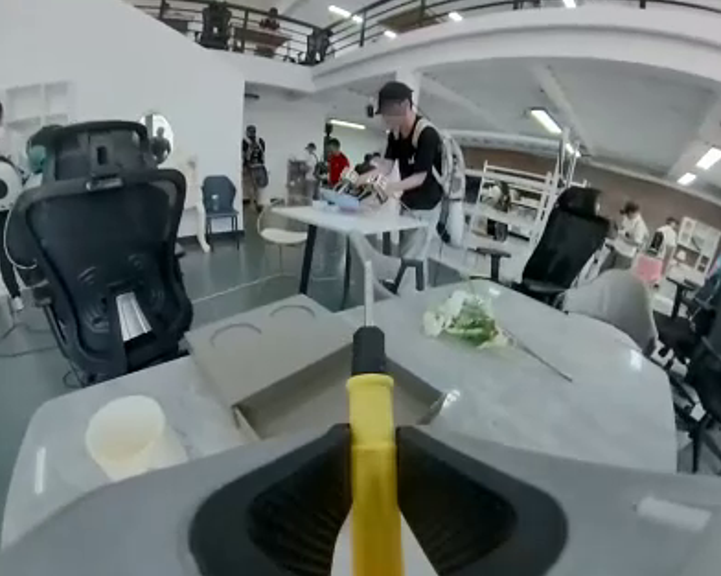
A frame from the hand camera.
shallower of pixel (565, 91) and the box at (308, 381):
the box at (308, 381)
pixel (197, 153) depth:
2.85 m
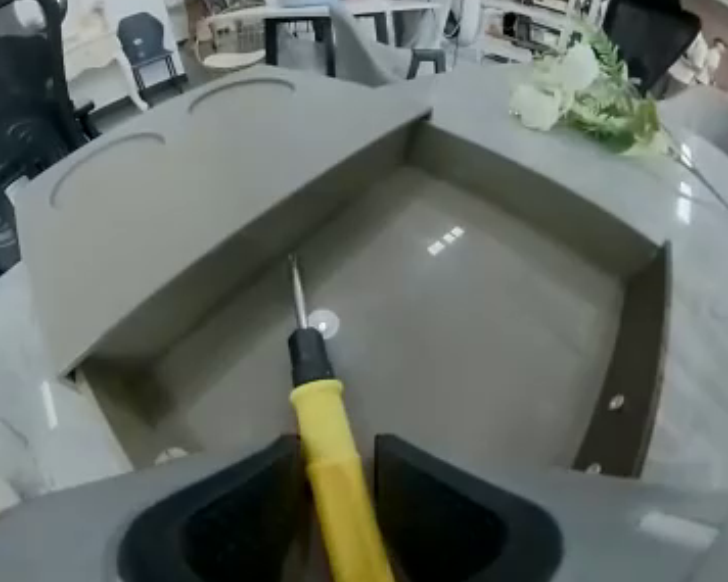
shallower of pixel (502, 107) and the screwdriver at (342, 505):
the screwdriver at (342, 505)
pixel (258, 362) depth:
0.12 m
